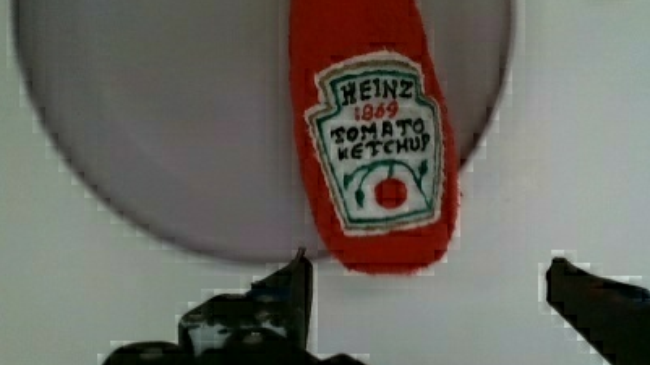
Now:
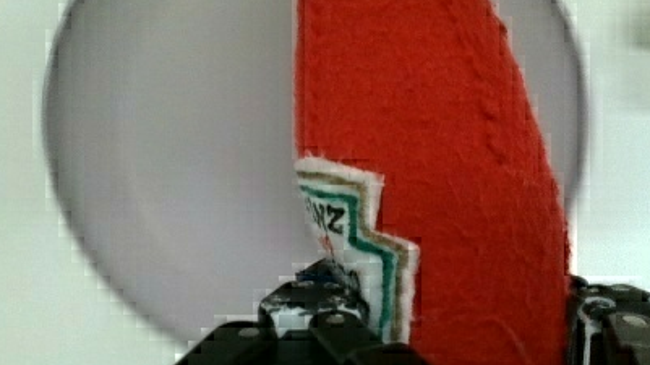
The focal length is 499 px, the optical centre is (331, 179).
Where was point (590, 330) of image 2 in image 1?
on the gripper
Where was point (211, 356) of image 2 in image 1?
on the gripper
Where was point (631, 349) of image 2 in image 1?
on the gripper
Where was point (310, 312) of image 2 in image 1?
on the gripper
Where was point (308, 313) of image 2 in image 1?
on the gripper
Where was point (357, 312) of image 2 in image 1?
on the gripper
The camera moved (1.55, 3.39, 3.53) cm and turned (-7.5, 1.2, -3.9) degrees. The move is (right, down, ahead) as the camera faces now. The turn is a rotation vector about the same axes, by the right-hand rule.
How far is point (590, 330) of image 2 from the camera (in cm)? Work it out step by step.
Same point in image 1: it moves with the camera, so can't triangulate
Depth by eye ≈ 12.4 cm
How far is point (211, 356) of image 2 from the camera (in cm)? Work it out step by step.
Same point in image 1: it moves with the camera, so can't triangulate
Depth by eye ≈ 9.3 cm
